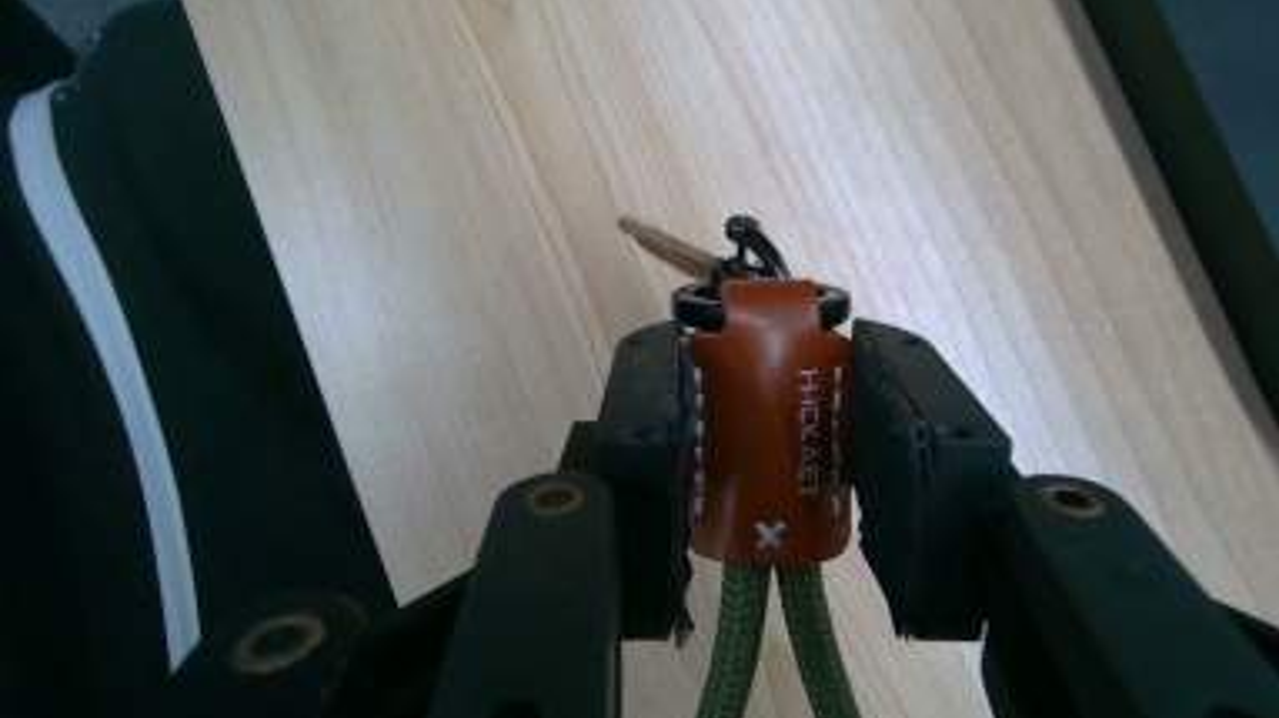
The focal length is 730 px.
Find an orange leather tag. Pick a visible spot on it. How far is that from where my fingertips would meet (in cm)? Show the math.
Where the fingertips would meet: pixel (764, 382), depth ≈ 11.2 cm
Orange leather tag: pixel (769, 485), depth ≈ 8.8 cm
Ahead = object depth − fingertip depth = 8.8 − 11.2 = -2.4 cm
Right of the fingertips ≈ -0.1 cm
Down from the fingertips ≈ 1.1 cm
Total distance = √(ahead² + right² + down²) = √((-2.4)² + (-0.1)² + 1.1²) = 2.6 cm
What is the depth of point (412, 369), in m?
0.224
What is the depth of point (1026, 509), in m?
0.068
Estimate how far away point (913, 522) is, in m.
0.074
